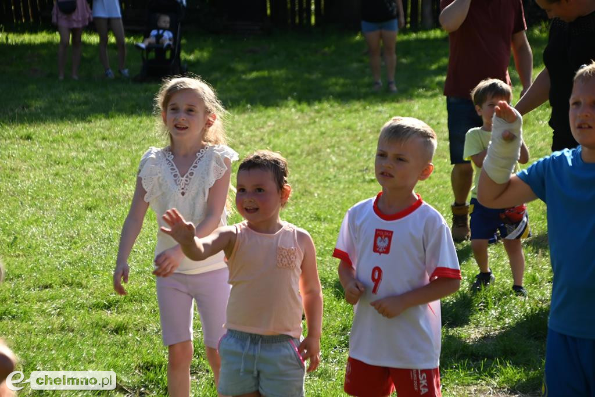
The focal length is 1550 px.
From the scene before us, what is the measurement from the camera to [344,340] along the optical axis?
9.17 meters

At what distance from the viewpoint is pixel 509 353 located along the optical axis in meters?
8.80

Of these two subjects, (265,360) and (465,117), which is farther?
(465,117)

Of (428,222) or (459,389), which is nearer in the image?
(428,222)

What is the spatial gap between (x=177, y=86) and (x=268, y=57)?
2352 cm

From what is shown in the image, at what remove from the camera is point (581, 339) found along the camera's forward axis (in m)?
5.32

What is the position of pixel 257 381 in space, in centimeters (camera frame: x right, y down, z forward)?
(-16, 73, 615)

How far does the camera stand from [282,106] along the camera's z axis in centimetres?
2291

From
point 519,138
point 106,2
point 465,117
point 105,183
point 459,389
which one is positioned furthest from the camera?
point 106,2

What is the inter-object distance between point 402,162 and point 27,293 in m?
4.99

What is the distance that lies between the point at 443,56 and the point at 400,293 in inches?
973

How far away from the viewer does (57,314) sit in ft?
32.4

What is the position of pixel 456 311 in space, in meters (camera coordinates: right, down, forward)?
(1.02, 0.72, 9.87)

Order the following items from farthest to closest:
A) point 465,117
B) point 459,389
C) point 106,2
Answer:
1. point 106,2
2. point 465,117
3. point 459,389

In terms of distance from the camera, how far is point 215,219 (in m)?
7.13

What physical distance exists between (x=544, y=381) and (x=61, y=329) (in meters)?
4.54

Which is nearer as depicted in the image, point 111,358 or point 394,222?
point 394,222

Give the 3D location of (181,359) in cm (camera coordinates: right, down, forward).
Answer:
(-54, 75, 724)

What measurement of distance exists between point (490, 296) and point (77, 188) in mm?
6313

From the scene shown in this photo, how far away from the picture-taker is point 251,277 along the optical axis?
623cm

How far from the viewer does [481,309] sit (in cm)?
1003

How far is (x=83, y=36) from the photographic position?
30562 millimetres

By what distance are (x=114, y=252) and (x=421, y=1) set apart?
86.7ft
